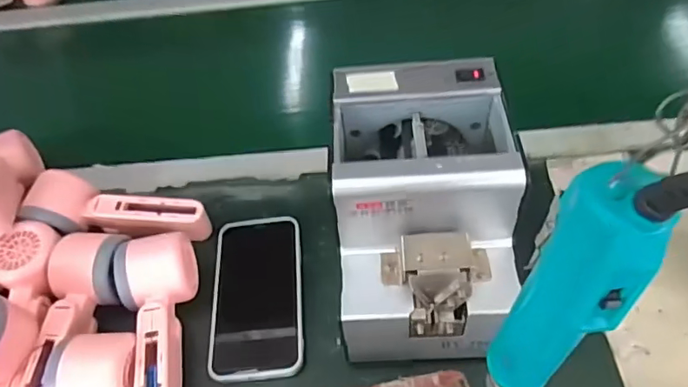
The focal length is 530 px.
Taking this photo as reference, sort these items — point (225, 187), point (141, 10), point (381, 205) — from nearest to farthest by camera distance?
point (381, 205)
point (225, 187)
point (141, 10)

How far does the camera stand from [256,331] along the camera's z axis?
1.389ft

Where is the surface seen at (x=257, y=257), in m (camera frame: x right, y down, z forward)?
(-0.076, 0.056, 0.462)

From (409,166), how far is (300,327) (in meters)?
0.171

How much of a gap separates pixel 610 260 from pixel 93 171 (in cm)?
52.7

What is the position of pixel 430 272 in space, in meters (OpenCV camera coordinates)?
(0.056, 0.051, 0.341)

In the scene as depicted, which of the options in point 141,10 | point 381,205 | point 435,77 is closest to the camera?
point 381,205

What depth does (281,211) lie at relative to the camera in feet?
1.621

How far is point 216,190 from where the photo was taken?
1.729 ft

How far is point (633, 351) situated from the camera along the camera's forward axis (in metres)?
0.394

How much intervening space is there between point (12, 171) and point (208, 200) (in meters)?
0.185

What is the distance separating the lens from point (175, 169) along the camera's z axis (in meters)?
0.551

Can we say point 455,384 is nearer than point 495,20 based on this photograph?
Yes

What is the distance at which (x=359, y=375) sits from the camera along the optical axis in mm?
410

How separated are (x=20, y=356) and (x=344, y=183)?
0.914 ft

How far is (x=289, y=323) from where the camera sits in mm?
427

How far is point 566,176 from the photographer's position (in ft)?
1.685

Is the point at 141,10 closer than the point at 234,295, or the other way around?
the point at 234,295

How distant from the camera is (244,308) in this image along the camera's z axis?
0.438 metres

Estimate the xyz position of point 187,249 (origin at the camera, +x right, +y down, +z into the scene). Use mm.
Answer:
(-133, 47, 448)

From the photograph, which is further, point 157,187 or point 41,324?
point 157,187

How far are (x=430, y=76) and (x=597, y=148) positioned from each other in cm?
22.6
